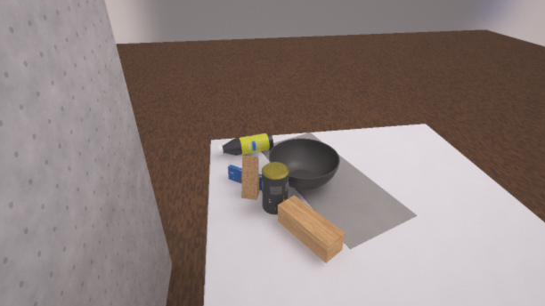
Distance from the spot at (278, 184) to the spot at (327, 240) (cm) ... 16.5
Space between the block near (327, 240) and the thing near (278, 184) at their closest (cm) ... 0.9
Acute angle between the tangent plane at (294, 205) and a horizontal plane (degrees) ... 0
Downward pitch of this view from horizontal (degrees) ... 34
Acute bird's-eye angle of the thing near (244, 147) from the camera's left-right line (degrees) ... 18
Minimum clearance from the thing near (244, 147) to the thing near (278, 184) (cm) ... 20.7
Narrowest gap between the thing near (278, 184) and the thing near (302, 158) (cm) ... 0.8
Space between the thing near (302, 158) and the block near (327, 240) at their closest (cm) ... 3.8
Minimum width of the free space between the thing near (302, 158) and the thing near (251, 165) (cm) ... 3.8
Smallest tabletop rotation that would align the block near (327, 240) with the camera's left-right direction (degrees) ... 50
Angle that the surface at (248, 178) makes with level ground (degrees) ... 75
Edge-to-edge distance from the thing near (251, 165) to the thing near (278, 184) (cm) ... 2.2
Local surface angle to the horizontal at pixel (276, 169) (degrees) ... 0
